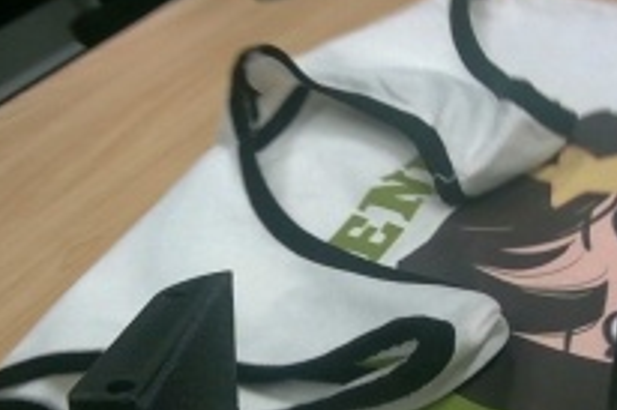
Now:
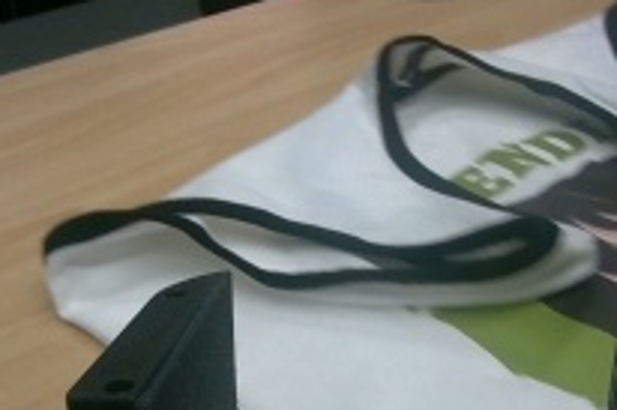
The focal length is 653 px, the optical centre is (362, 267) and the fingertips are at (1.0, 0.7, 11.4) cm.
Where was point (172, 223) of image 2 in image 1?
out of view
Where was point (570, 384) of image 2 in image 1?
out of view
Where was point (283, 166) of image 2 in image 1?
[139, 272]
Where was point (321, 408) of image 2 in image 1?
out of view
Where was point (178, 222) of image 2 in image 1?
[9, 407]
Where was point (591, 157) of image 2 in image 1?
[480, 169]
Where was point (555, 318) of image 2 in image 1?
out of view
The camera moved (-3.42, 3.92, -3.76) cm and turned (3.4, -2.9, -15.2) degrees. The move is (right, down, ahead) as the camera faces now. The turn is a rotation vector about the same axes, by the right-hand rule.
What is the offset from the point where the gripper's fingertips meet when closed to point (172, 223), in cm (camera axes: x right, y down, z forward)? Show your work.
In image 1: out of view, so can't triangulate
Estimated depth ≈ 22.2 cm
Right of the camera = (x - centre x) × depth / focal length = (172 - 362) × 22.2 / 653 = -6.5 cm
Down from the camera = (y - centre y) × depth / focal length = (223 - 267) × 22.2 / 653 = -1.5 cm
From the fingertips = (right, down, depth) - fingertips = (-6.5, -1.5, 22.2) - (1.0, 0.7, 11.4) = (-7.5, -2.2, 10.8) cm
Between the fingers? no
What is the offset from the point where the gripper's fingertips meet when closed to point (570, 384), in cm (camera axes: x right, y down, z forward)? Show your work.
In image 1: out of view, so can't triangulate
Estimated depth ≈ 17.9 cm
Right of the camera = (x - centre x) × depth / focal length = (570 - 362) × 17.9 / 653 = 5.7 cm
Down from the camera = (y - centre y) × depth / focal length = (384 - 267) × 17.9 / 653 = 3.2 cm
From the fingertips = (right, down, depth) - fingertips = (5.7, 3.2, 17.9) - (1.0, 0.7, 11.4) = (4.7, 2.5, 6.5) cm
Between the fingers? no
